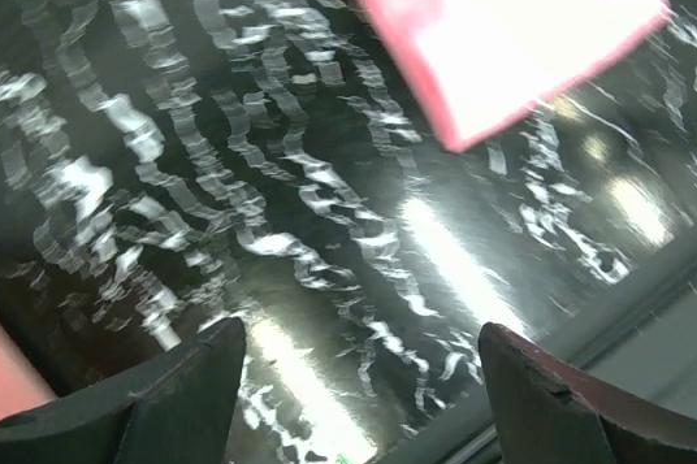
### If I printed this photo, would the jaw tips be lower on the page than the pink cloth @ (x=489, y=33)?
Yes

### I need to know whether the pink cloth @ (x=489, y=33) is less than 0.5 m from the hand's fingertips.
Yes

